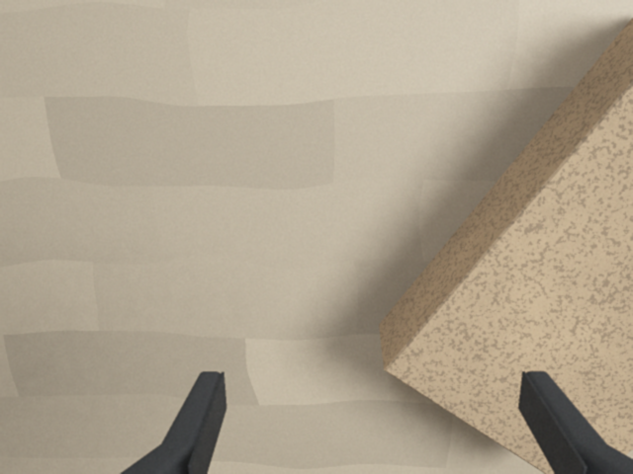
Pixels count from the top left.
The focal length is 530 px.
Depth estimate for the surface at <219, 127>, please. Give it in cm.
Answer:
About 23.7 cm
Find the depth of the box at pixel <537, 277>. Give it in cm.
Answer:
About 20.5 cm
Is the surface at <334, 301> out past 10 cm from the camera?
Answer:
Yes
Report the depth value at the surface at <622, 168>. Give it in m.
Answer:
About 0.191 m
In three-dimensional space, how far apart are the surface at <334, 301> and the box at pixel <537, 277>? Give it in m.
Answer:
About 0.095 m
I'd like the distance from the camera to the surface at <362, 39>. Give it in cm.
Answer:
About 22.2 cm
